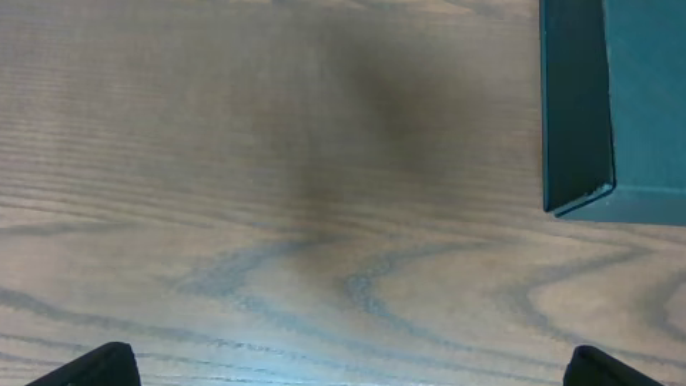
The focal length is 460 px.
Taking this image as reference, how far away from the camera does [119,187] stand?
0.327m

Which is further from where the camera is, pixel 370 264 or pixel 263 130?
pixel 263 130

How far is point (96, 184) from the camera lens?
1.071 ft

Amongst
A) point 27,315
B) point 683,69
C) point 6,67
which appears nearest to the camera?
point 683,69

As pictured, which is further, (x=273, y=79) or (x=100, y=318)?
(x=273, y=79)

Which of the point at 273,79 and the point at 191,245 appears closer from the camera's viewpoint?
the point at 191,245

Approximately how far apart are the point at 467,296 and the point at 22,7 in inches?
15.60

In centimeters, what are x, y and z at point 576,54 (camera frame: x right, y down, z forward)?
(15.5, -9.2, 30.6)

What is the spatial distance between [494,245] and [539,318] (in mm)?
57

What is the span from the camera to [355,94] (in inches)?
13.62

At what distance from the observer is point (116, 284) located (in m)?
0.311

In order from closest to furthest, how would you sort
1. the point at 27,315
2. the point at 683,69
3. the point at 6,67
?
the point at 683,69 < the point at 27,315 < the point at 6,67

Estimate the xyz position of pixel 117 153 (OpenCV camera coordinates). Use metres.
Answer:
(-0.161, -0.028, 0.332)

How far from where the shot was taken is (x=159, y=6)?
1.182ft

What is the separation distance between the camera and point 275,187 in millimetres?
328

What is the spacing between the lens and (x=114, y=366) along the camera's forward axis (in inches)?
3.58

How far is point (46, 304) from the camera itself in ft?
1.007

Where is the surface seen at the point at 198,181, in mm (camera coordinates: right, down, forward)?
(-102, -8, 328)

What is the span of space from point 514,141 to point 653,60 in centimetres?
10.0

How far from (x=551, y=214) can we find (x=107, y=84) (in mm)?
336

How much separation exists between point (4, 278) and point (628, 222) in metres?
0.434

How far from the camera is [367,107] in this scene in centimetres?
34.4

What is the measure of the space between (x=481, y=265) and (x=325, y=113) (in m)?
0.155
